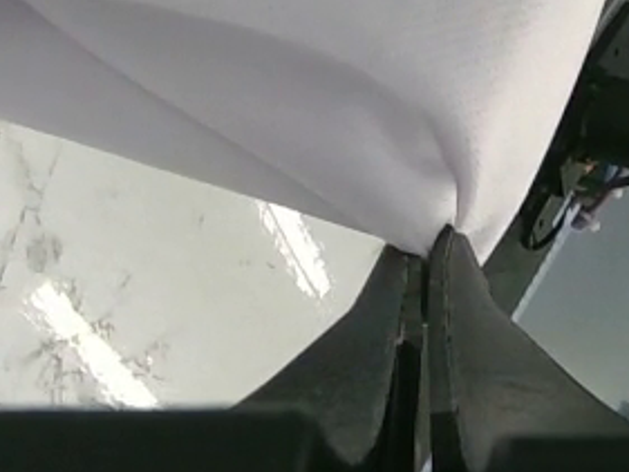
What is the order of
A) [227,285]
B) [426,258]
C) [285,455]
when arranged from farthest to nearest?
1. [227,285]
2. [426,258]
3. [285,455]

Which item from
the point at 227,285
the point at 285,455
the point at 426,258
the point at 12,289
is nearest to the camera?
the point at 285,455

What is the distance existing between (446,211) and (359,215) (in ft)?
0.045

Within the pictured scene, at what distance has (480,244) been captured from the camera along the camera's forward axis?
0.145m

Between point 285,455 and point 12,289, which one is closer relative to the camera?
point 285,455

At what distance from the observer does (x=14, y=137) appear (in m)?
0.275

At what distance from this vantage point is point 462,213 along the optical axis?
0.449 feet

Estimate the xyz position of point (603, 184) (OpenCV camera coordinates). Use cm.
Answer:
(21.9, -3.8, 64.8)

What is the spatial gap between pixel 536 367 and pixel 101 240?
24.3cm

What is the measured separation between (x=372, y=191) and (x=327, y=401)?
0.059 metres

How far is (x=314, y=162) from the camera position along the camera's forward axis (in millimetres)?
143

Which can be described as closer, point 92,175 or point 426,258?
point 426,258

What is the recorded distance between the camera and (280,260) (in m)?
0.394

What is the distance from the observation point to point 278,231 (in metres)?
0.387

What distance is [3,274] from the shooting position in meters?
0.288

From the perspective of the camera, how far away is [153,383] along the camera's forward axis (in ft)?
1.161

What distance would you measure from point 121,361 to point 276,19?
22.0cm

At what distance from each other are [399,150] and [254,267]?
0.809 ft

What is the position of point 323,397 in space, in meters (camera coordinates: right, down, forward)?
(0.001, 0.015, 0.084)

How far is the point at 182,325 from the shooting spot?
35.7 cm

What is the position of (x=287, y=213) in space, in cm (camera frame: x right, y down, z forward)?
(-1.1, -1.0, 38.8)

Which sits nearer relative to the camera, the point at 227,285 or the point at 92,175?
the point at 92,175

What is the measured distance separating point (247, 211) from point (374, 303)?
25.9 centimetres
